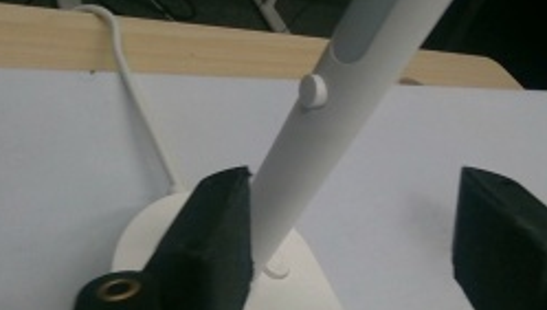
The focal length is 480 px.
### What's the depth to the spot at pixel 512,113 in cm?
About 52.9 centimetres

### Find the distance between the spot at pixel 18,86 and the camera. In cm, please.
About 28.7 centimetres

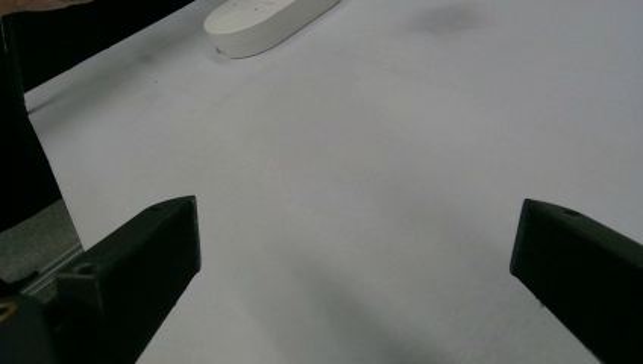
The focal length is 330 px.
### What's the depth to the spot at pixel 613,134 in cm?
About 17.5 centimetres

### Find the distance between the spot at pixel 231,26 and the camera. In cm, please.
About 33.6 centimetres

